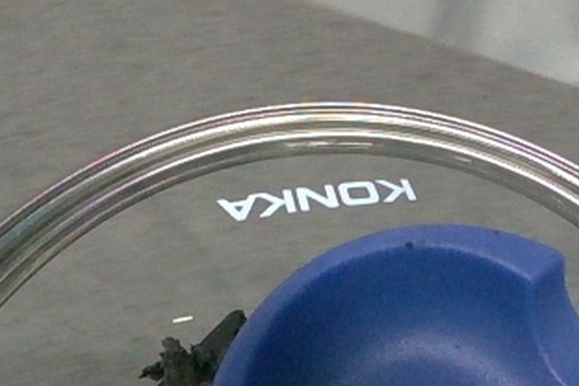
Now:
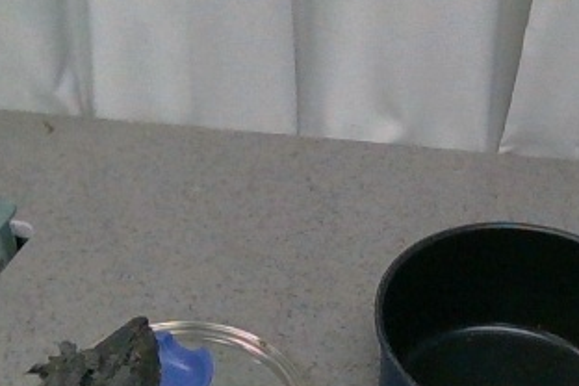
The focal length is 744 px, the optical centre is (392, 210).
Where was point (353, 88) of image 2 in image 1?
out of view
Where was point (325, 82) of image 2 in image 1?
out of view
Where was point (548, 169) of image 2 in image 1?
out of view
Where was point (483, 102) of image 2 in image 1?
out of view
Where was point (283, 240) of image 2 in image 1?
hidden
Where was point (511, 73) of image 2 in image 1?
out of view
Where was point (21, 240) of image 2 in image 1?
out of view
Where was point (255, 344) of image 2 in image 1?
out of view
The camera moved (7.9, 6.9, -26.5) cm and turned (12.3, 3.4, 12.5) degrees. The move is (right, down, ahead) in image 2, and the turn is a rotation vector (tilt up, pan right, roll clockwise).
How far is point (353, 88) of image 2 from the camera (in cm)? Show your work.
Match in image 1: out of view, so can't triangulate
Depth ≈ 70.8 cm
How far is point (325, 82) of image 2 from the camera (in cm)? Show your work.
Match in image 1: out of view, so can't triangulate
Depth ≈ 71.0 cm
